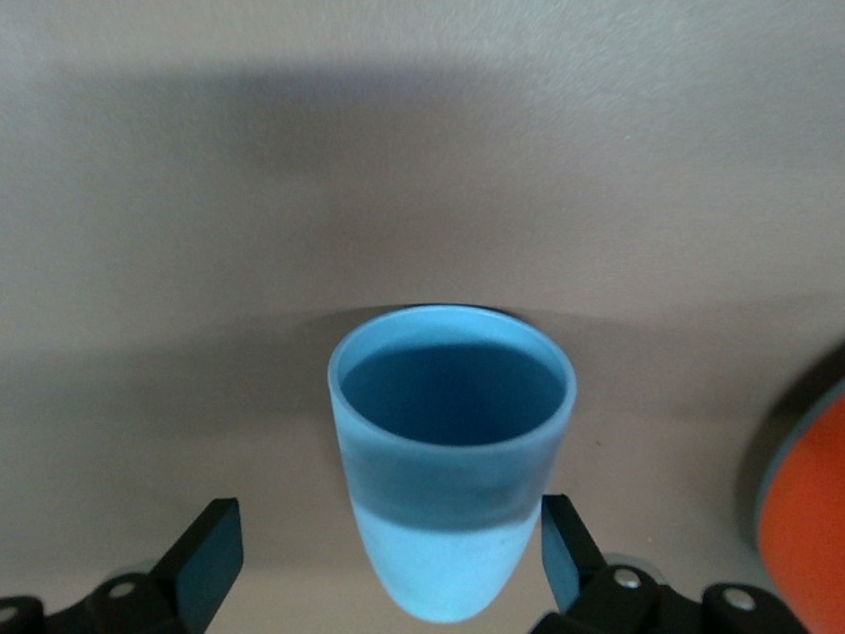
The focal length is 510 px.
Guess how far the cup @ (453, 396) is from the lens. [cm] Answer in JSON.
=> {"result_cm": 19.8}
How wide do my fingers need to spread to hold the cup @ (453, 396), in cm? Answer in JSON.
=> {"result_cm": 6.8}
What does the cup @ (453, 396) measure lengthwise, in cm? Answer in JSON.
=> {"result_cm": 11.0}
